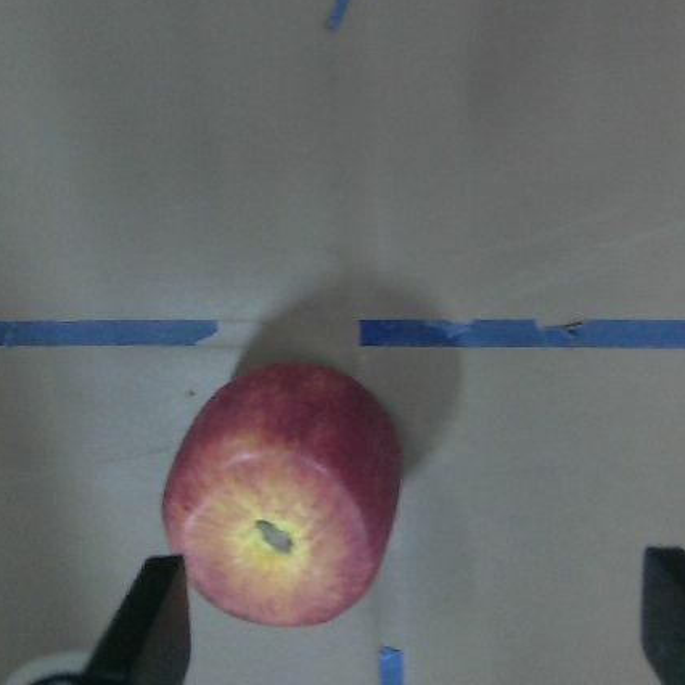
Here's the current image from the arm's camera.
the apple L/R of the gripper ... left
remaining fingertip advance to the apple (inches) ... 2
